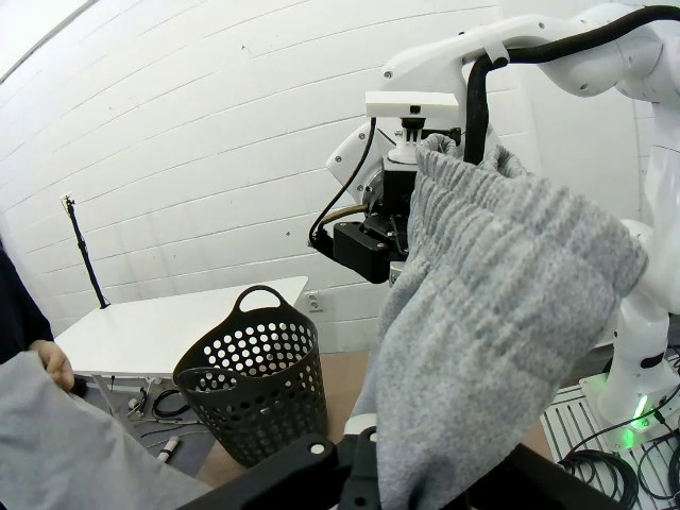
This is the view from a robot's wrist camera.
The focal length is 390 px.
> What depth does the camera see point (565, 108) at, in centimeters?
134.1cm.
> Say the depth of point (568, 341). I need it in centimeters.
6.7cm.
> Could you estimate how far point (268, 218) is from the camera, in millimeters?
1769mm.
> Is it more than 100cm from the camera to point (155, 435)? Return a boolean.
True
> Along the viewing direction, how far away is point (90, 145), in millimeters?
1771mm.
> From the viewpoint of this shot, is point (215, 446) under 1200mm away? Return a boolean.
True
